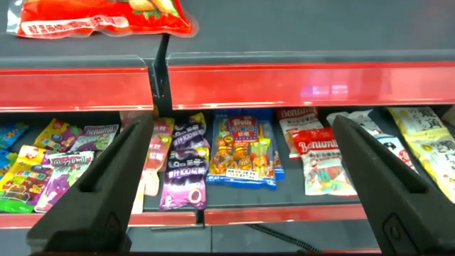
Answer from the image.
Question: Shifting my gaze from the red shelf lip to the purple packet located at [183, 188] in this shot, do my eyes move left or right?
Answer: left

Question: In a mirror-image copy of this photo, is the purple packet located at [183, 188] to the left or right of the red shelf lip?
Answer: right

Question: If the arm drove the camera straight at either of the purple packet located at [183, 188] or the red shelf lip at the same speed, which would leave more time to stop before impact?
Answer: the purple packet

